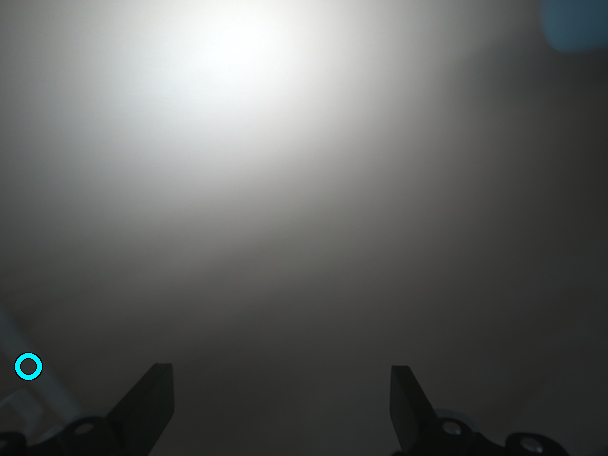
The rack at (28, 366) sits 42 centimetres from the gripper's fingertips.
